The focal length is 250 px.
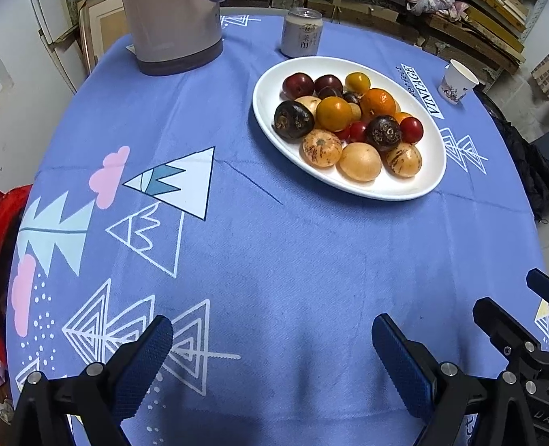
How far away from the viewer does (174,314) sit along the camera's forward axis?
0.651 feet

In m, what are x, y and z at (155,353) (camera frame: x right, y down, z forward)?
(-0.053, 0.056, 0.090)

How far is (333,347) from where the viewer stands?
198mm

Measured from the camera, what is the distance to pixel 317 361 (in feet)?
0.631

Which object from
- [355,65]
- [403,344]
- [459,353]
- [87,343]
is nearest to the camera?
[403,344]

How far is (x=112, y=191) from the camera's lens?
24.1 cm

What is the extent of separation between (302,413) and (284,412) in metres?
0.016

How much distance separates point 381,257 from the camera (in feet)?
0.776

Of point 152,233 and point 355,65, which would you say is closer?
point 152,233

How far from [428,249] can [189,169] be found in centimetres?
28.2

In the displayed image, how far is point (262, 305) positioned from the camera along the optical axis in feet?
0.686

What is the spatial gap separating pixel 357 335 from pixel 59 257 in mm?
329

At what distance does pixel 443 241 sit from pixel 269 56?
15.25 inches

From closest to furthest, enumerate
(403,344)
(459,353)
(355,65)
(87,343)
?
(403,344), (87,343), (459,353), (355,65)

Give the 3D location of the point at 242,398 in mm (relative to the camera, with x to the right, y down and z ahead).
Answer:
(-28, 150, 174)

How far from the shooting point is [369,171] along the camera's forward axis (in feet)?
0.784

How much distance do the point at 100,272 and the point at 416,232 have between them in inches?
13.53

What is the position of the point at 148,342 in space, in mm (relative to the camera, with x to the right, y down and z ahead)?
(-52, 48, 85)

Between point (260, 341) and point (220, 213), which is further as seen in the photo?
point (220, 213)

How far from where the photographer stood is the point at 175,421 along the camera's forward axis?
0.157 m

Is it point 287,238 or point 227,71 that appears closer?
point 287,238

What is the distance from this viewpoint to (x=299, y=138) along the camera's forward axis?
10.64 inches

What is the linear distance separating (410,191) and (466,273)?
0.431ft
